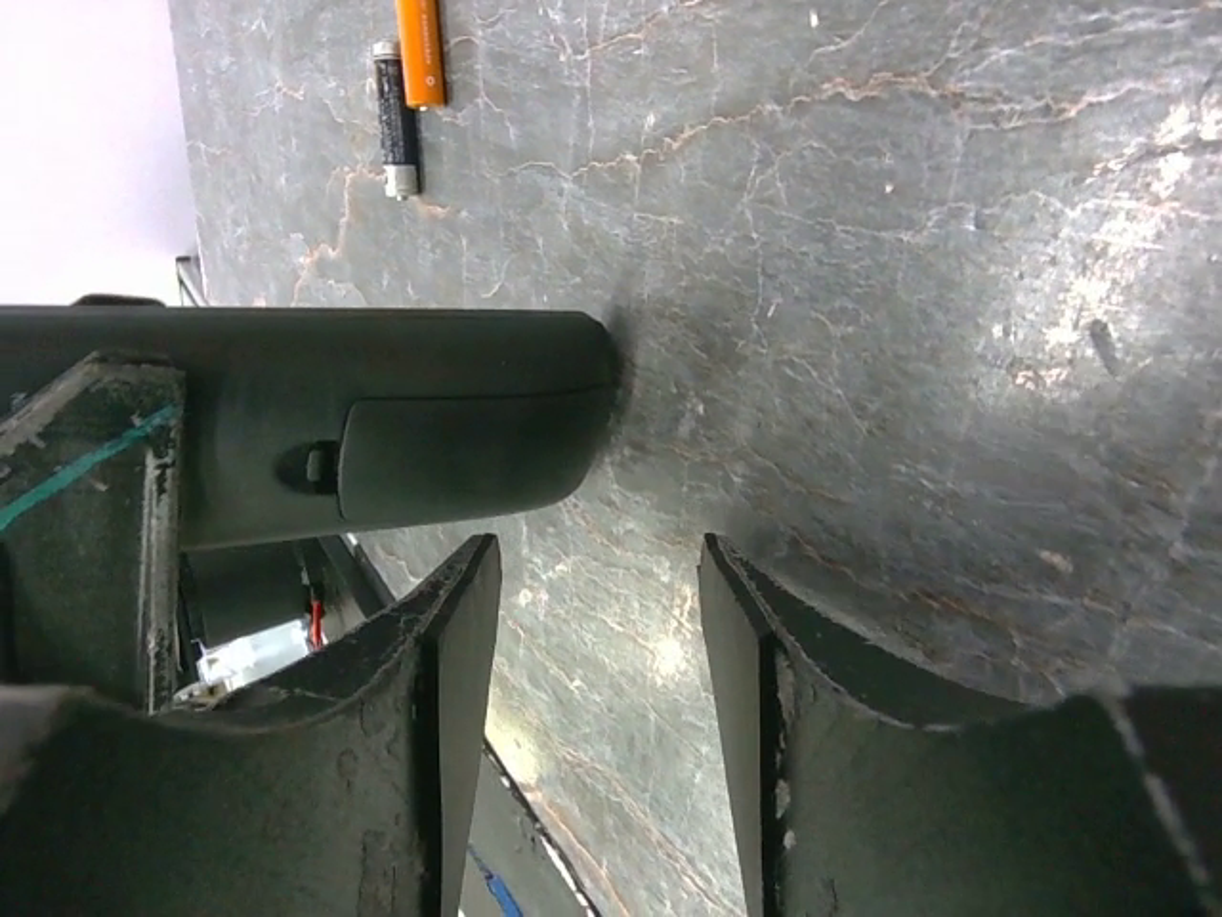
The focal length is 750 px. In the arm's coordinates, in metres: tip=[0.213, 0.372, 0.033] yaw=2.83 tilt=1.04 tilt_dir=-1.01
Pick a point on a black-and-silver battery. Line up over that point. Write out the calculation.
Black-and-silver battery: at (401, 134)
Spot straight below the gripper: (685, 521)
Offset right in the picture ≈ -0.114 m
Offset up in the picture ≈ 0.088 m
Picture right, in the arm's axes = (cos(yaw), sin(yaw)) = (cos(2.83), sin(2.83)) = (-0.952, 0.307)
Picture up, in the arm's axes = (-sin(yaw), cos(yaw)) = (-0.307, -0.952)
Move = offset right · picture right + offset up · picture up = -0.114 · (-0.952, 0.307) + 0.088 · (-0.307, -0.952) = (0.082, -0.119) m
Goal = tip + move = (0.213, 0.372) + (0.082, -0.119) = (0.295, 0.253) m
Distance to move = √(0.082² + (-0.119)²) = 0.145 m
Lined up to begin with (within 0.02 m)? 0.145 ≥ 0.02, so no
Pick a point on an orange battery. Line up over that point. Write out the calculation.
Orange battery: at (417, 86)
Spot straight below the gripper: (685, 521)
Offset right in the picture ≈ -0.094 m
Offset up in the picture ≈ 0.099 m
Picture right, in the arm's axes = (cos(yaw), sin(yaw)) = (cos(2.83), sin(2.83)) = (-0.952, 0.307)
Picture up, in the arm's axes = (-sin(yaw), cos(yaw)) = (-0.307, -0.952)
Move = offset right · picture right + offset up · picture up = -0.094 · (-0.952, 0.307) + 0.099 · (-0.307, -0.952) = (0.059, -0.123) m
Goal = tip + move = (0.213, 0.372) + (0.059, -0.123) = (0.272, 0.249) m
Distance to move = √(0.059² + (-0.123)²) = 0.136 m
Lined up to begin with (within 0.02 m)? 0.136 ≥ 0.02, so no
